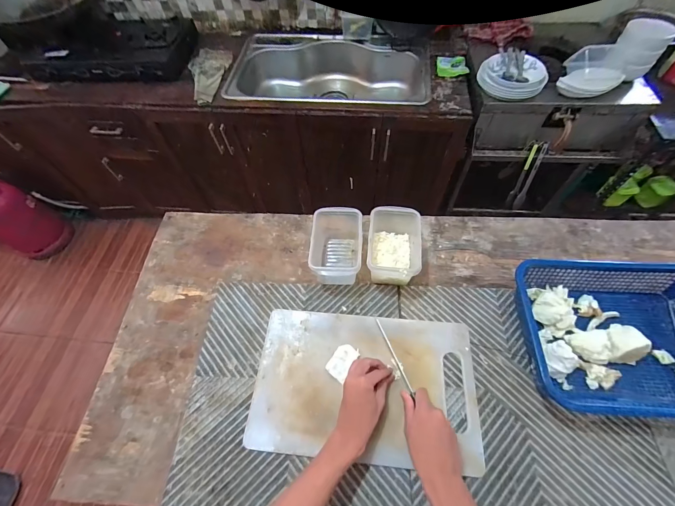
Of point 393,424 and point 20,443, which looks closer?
point 393,424

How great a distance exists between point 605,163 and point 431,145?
66.8 centimetres

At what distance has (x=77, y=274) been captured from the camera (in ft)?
5.708

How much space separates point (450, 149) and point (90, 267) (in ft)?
6.605

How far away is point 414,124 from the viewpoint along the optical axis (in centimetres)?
117.4

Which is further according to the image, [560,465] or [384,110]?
[384,110]

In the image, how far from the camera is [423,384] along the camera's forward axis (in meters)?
0.550

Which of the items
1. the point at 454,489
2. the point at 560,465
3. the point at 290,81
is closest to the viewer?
the point at 454,489

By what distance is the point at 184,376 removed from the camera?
0.597 meters

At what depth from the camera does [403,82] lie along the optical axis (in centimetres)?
142.8

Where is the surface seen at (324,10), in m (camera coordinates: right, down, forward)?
(-0.061, -1.099, 1.381)

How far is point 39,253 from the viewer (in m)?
1.835

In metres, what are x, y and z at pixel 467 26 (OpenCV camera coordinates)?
(0.563, -0.978, 1.319)

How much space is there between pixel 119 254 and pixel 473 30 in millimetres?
2169

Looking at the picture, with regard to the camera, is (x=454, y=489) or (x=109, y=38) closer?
(x=454, y=489)

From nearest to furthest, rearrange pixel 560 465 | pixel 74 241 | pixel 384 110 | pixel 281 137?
pixel 560 465
pixel 384 110
pixel 281 137
pixel 74 241

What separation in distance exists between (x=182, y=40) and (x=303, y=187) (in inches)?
31.20

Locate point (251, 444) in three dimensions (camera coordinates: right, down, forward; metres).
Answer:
(-0.147, 0.326, 0.520)

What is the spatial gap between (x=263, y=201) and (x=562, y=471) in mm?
1535

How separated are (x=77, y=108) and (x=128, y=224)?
0.741m

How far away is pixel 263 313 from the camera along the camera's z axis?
25.50 inches

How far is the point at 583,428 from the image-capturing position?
51.0 centimetres

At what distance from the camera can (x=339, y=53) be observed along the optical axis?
145.7cm
